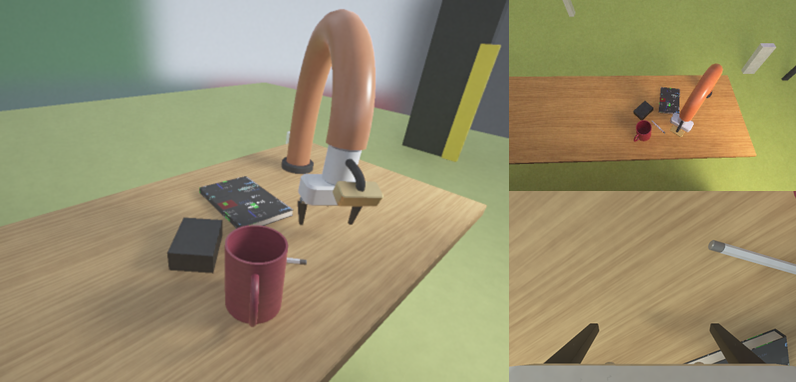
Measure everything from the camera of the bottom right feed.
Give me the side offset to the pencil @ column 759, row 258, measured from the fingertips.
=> Estimate: 9.7 cm to the right.
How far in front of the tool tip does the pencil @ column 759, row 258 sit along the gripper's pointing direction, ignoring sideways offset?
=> Approx. 3.4 cm.
